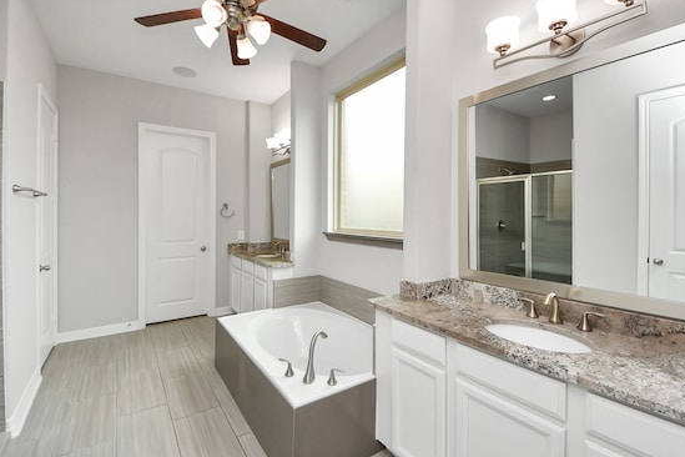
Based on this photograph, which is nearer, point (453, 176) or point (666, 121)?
point (666, 121)

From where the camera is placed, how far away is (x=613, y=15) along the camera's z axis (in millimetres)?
1235

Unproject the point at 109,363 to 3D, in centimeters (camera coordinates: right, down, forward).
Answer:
(-200, 115, 263)

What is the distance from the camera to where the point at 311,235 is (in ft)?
10.2

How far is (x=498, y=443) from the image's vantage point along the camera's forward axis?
1197 mm

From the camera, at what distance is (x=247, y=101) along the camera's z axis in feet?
12.9

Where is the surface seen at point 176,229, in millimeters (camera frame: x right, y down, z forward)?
(-1965, -2, 3591)

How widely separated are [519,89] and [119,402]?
3118mm

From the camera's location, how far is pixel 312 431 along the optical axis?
1.52 metres

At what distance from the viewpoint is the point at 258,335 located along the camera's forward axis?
244 cm

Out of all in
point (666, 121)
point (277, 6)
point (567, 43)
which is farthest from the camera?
point (277, 6)

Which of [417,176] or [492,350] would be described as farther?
[417,176]

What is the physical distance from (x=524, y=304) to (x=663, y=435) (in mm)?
767

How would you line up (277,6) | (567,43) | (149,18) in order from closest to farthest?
(567,43) < (149,18) < (277,6)

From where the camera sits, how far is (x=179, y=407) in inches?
82.0

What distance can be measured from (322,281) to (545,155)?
7.07ft

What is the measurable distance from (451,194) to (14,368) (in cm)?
281

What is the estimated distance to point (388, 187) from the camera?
8.06 feet

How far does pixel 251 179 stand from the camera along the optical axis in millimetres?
3903

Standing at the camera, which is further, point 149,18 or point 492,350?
point 149,18

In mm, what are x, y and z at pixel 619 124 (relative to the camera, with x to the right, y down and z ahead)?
(1110, -424, 1278)

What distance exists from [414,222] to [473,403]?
0.89 metres

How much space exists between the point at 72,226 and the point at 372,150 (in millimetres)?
3053
